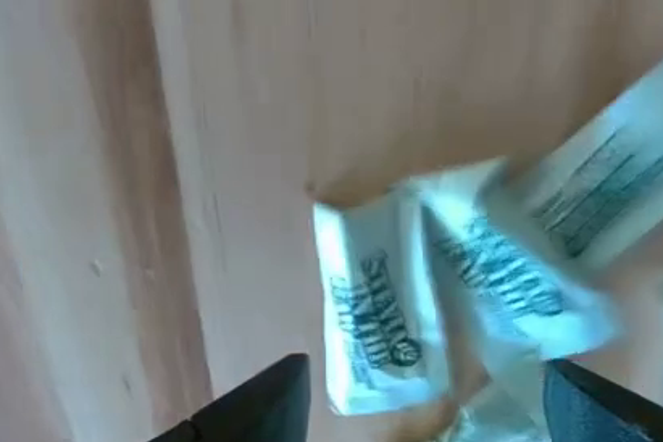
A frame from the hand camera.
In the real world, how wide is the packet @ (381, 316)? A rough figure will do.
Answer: 3 centimetres.
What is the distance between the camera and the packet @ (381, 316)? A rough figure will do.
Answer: 13 centimetres.
